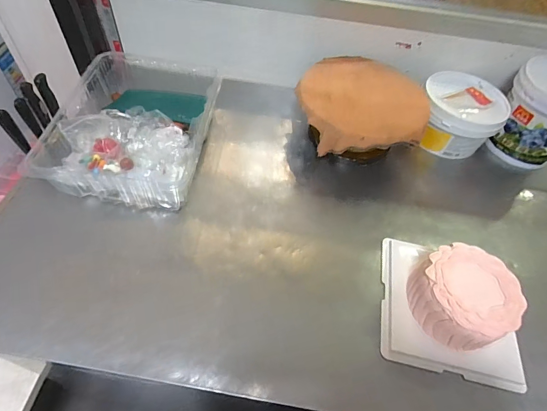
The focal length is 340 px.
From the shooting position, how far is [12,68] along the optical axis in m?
0.988

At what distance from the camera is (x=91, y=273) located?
603mm

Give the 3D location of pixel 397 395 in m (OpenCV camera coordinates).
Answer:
(0.195, 0.299, 0.547)

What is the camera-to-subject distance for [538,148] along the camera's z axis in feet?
2.653

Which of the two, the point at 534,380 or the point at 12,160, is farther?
the point at 12,160

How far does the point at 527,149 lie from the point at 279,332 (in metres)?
0.722

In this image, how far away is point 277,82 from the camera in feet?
3.091

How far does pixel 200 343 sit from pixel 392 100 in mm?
641

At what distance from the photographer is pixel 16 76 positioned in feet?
3.281

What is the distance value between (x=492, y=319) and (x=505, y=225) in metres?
0.347

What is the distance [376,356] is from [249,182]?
16.37 inches

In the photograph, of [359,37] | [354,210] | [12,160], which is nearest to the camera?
[354,210]

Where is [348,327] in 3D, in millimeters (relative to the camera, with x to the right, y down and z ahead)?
(131, 215, 609)

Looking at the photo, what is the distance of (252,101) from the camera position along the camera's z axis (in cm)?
98.2

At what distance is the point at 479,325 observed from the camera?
522 millimetres

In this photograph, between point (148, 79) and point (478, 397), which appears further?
point (148, 79)

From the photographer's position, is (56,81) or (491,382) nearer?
(491,382)

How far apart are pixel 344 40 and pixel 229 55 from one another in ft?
1.009

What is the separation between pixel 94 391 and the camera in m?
1.075

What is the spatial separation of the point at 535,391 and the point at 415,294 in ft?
0.800

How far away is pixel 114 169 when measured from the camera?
65.0cm

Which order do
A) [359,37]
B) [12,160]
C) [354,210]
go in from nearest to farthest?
1. [354,210]
2. [359,37]
3. [12,160]

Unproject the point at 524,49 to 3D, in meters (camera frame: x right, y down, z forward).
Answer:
(0.569, -0.354, 0.791)
